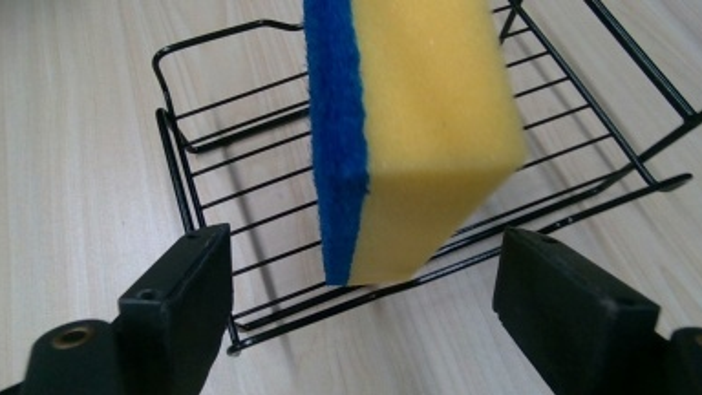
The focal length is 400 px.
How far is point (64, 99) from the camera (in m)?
0.256
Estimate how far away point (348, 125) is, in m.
0.066
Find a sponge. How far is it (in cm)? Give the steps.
Pixel: (417, 141)
Edges: (313, 144), (521, 130)
Size in pixels = sqrt((521 - 313)^2 + (144 - 130)^2) = 208 px
Physical size: about 3.5 cm
Depth = focal length * physical size / size in pixels = 400 * 3.5 / 208 = 6.7 cm
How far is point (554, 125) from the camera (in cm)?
22.5
